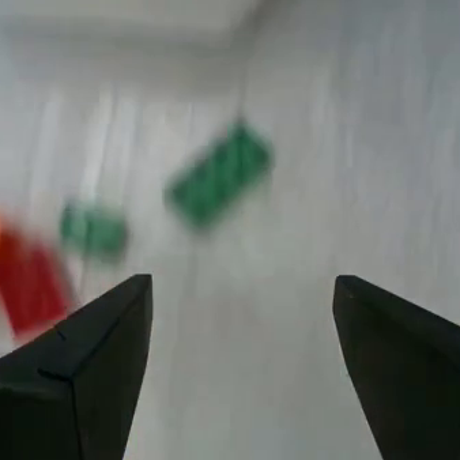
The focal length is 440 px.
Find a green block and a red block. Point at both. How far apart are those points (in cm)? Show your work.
Green block: pixel (233, 166), depth ≈ 25.6 cm
Red block: pixel (30, 282), depth ≈ 24.1 cm
Offset across the image ≈ 13.0 cm
Depth offset = 25.6 − 24.1 = 1.5 cm
Distance = √(offset across the image² + depth offset²) = √(13.0² + 1.5²) = 13.1 cm
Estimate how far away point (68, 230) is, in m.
0.24
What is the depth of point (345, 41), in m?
0.29
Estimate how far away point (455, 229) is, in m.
0.28
